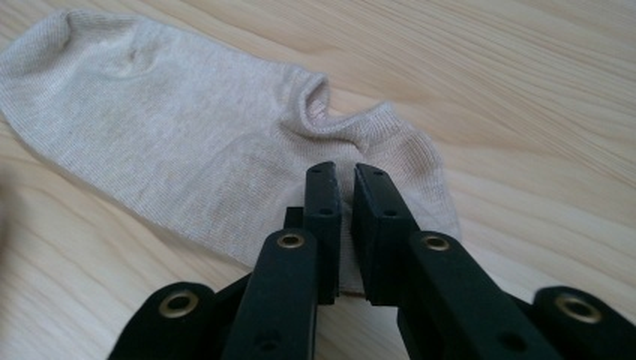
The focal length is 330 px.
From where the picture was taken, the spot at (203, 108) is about 4.5 in away.
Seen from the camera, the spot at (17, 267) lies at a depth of 3.8 in.
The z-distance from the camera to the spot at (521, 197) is 4.9 in.
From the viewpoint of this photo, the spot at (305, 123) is 4.2 in away.
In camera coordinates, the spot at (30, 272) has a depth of 3.8 in.
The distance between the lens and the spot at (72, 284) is 3.8 in.
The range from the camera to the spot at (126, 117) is 4.2 in.
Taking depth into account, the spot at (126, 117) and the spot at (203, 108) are 1.0 in apart.
